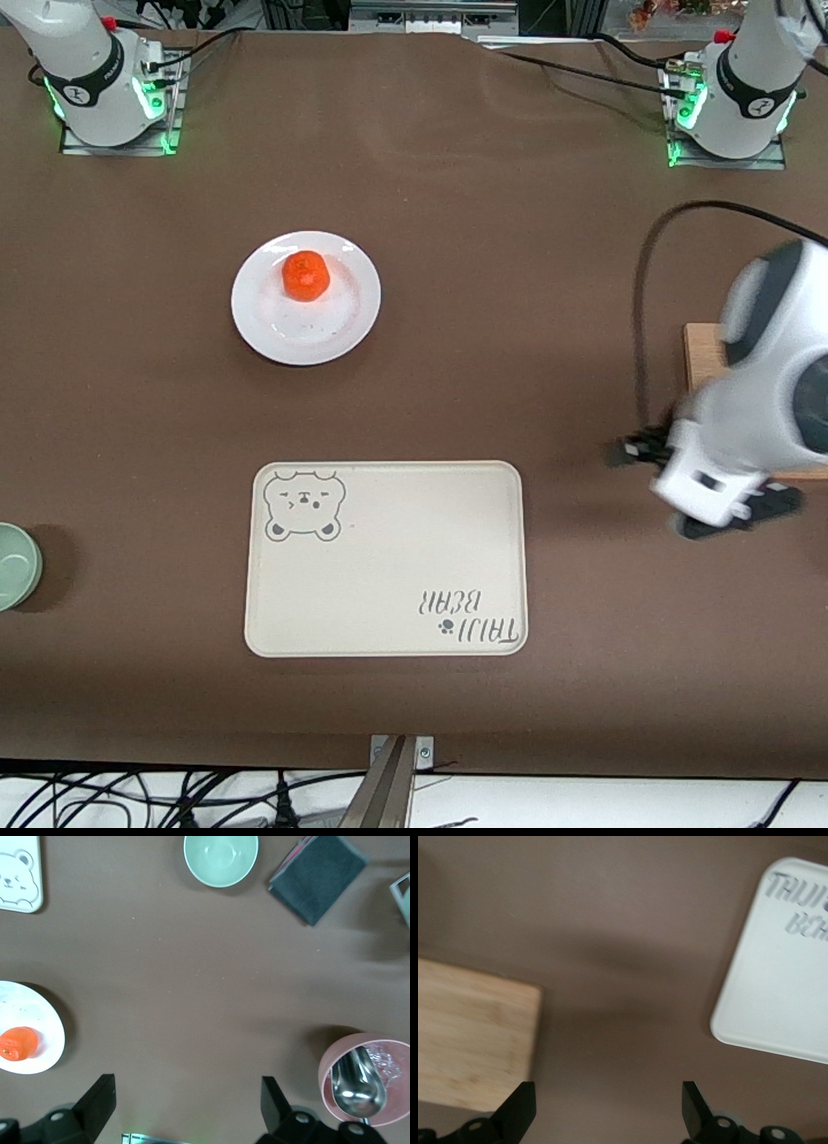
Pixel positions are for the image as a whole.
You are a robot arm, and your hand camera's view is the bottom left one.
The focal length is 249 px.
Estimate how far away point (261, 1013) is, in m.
0.538
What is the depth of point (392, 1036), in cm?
53.8
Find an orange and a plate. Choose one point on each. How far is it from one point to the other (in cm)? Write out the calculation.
Orange: pixel (17, 1044), depth ≈ 52.6 cm
Plate: pixel (44, 1029), depth ≈ 57.0 cm
Difference across the image ≈ 3.9 cm
Depth difference = 57.0 - 52.6 = 4.4 cm
Total distance = √(difference across the image² + depth difference²) = √(3.9² + 4.4²) = 5.9 cm
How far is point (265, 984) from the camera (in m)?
0.518
